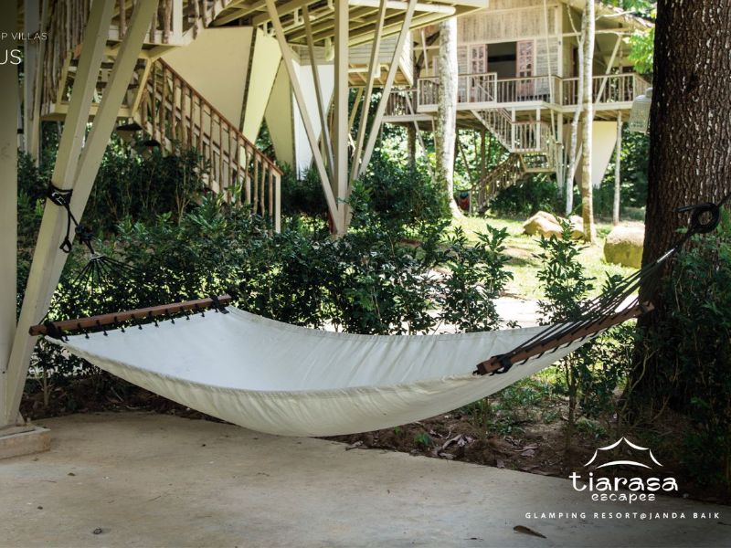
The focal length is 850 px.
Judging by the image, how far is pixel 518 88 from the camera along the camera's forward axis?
20406 mm

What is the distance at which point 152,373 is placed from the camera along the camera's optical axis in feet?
11.1

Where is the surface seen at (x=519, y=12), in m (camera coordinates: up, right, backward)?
(6.50, 3.82, -21.17)

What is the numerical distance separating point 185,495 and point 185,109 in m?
8.46

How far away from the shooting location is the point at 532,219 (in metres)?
15.2

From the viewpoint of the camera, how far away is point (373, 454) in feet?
13.8

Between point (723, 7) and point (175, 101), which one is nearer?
point (723, 7)

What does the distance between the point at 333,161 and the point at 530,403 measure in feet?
21.7

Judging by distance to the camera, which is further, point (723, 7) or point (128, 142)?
point (128, 142)

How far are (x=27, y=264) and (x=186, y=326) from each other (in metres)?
1.41

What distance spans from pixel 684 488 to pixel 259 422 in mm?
1802

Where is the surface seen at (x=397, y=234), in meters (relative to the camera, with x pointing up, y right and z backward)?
(0.22, 0.18, -4.69)

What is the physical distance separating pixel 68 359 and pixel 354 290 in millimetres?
1789

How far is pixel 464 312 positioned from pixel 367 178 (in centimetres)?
754

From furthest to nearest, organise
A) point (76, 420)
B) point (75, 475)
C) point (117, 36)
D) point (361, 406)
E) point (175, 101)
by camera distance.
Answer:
point (175, 101), point (117, 36), point (76, 420), point (75, 475), point (361, 406)

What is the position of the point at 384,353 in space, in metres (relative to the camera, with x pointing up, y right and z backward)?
(-0.36, 0.08, -3.80)

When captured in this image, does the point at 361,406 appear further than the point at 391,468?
No

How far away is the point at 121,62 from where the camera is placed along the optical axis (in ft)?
12.6

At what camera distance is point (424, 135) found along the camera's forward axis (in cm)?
3167

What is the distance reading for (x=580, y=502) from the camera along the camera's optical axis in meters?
3.41

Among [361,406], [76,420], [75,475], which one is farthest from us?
[76,420]

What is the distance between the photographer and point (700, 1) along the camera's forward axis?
161 inches

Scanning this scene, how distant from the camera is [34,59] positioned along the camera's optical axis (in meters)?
11.9
